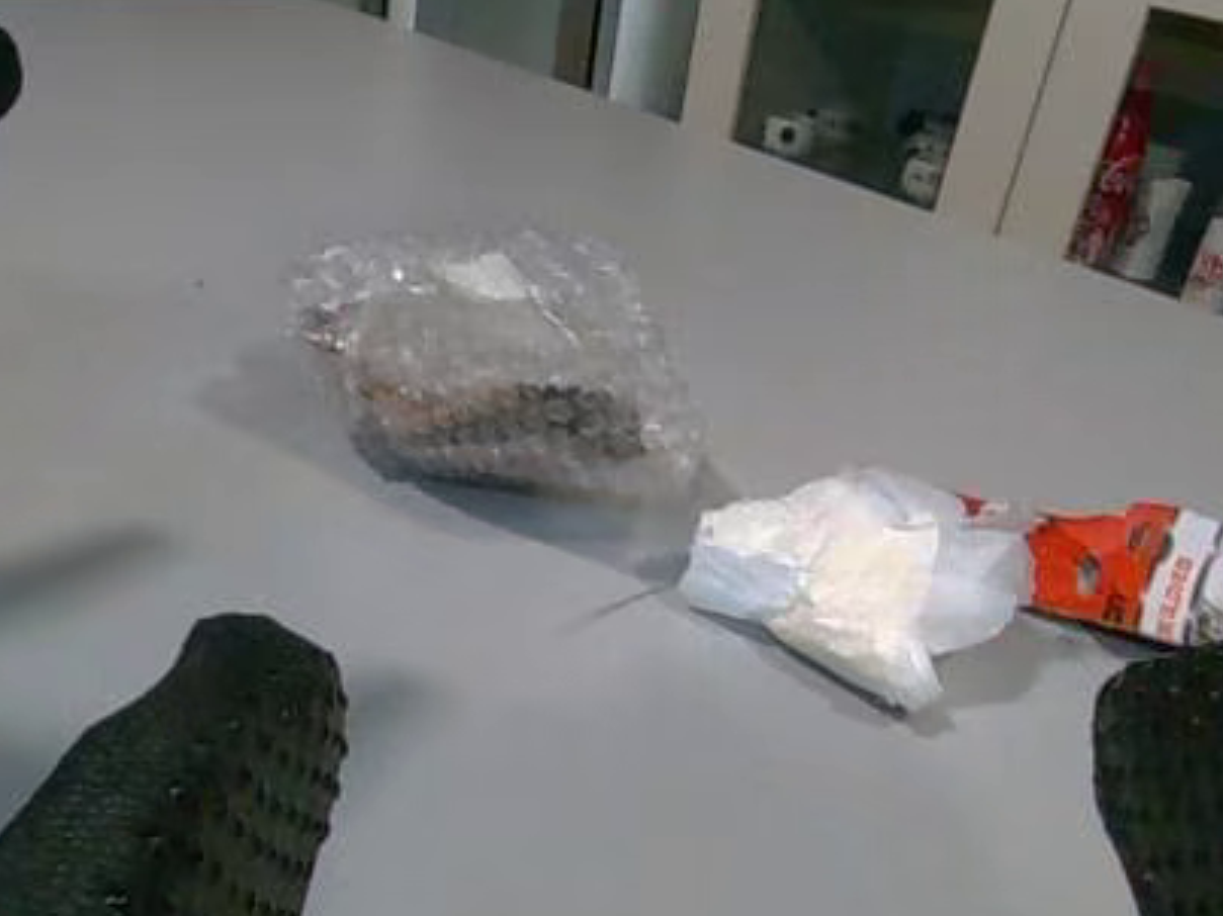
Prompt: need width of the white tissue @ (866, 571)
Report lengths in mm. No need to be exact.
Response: 67 millimetres.

